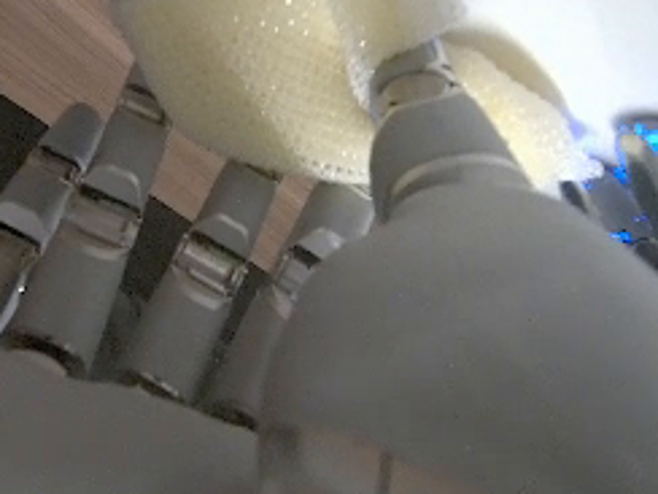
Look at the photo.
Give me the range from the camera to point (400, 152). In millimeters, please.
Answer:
93
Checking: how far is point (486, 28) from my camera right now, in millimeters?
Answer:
143
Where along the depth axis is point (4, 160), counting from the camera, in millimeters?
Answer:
293
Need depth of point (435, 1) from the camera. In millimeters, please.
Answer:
116
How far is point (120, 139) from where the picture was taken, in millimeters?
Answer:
130
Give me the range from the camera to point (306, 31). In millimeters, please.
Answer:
115
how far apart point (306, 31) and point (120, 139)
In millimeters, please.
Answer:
48
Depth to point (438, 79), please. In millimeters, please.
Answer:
112
